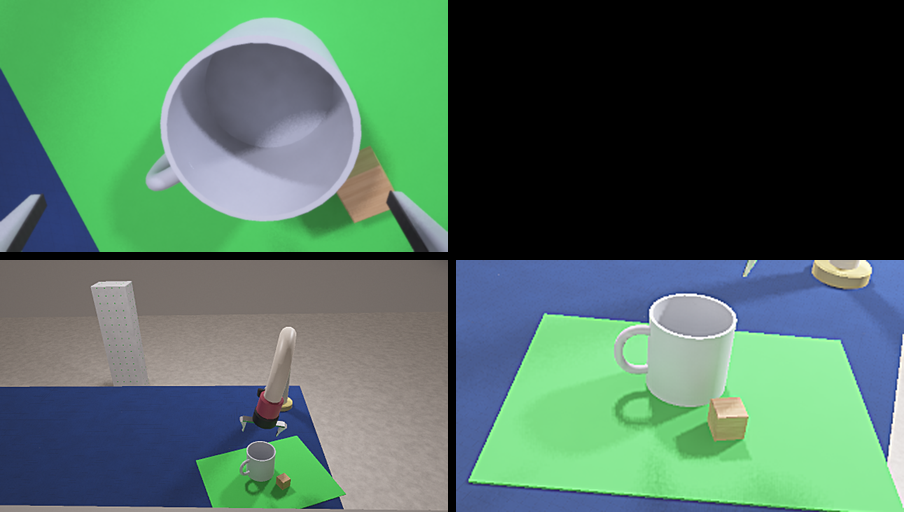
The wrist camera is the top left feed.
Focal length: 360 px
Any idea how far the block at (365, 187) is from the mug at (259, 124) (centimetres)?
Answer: Estimated: 7.8cm.
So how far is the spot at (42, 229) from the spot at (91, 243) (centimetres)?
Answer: The distance is about 4.6cm.
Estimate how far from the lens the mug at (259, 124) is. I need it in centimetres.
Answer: Around 24.8cm.
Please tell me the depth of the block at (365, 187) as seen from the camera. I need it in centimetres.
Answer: Looks like 22.3cm.
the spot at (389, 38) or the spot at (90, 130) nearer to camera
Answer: I'd say the spot at (389, 38).
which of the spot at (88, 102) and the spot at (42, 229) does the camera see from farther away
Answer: Probably the spot at (42, 229).
